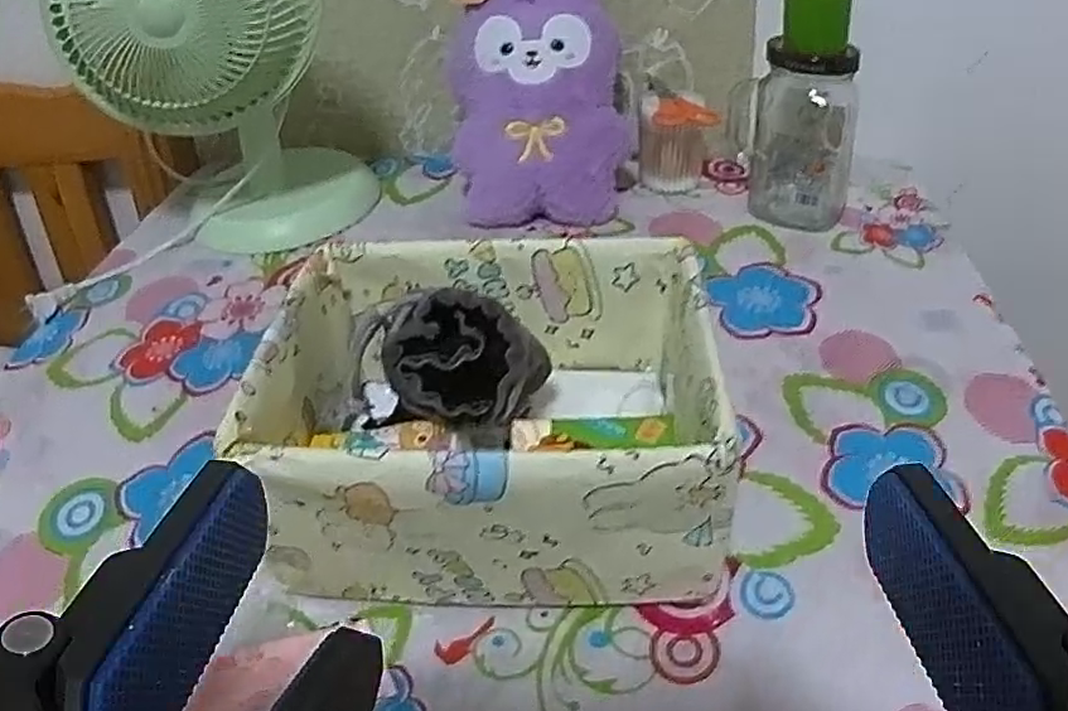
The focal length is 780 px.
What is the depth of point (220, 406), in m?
0.430
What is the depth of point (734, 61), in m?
0.671
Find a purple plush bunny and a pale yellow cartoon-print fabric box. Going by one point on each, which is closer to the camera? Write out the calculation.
Purple plush bunny: pixel (531, 64), depth ≈ 58.5 cm
Pale yellow cartoon-print fabric box: pixel (397, 526), depth ≈ 27.6 cm
Compare the depths: 27.6 < 58.5
Answer: pale yellow cartoon-print fabric box
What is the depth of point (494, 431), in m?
0.325
